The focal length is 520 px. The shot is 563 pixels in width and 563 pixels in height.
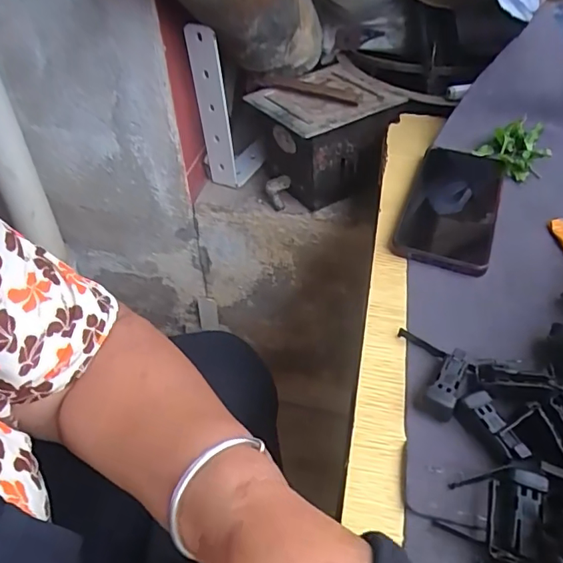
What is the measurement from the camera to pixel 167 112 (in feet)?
1.843

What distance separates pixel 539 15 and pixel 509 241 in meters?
0.248

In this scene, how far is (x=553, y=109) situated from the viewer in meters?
0.556

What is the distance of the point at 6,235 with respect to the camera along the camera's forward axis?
269 mm

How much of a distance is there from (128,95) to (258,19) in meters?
0.161

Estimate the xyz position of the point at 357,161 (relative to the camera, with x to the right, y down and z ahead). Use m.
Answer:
(0.089, -0.141, 0.611)

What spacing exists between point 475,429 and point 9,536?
25.2 cm

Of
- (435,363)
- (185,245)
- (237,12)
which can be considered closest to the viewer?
(435,363)

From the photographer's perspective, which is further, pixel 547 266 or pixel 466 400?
pixel 547 266

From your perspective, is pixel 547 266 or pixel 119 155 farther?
pixel 119 155

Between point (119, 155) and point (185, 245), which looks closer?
point (119, 155)

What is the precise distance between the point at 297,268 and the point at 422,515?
43.1cm

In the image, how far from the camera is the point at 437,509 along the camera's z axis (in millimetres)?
278

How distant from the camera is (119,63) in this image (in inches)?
20.98

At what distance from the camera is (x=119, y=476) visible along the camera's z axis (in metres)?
0.299

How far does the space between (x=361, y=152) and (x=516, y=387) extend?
0.359 metres

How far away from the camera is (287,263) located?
677mm

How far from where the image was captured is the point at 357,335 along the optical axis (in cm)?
71.7

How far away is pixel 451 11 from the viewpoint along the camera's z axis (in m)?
0.611

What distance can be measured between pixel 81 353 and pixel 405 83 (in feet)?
1.585

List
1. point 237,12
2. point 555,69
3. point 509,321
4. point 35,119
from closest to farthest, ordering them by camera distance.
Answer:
point 509,321 → point 237,12 → point 555,69 → point 35,119

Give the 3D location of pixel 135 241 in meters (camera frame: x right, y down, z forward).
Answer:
(-0.196, -0.053, 0.699)

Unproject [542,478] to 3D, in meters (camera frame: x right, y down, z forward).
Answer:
(0.139, 0.105, 0.277)
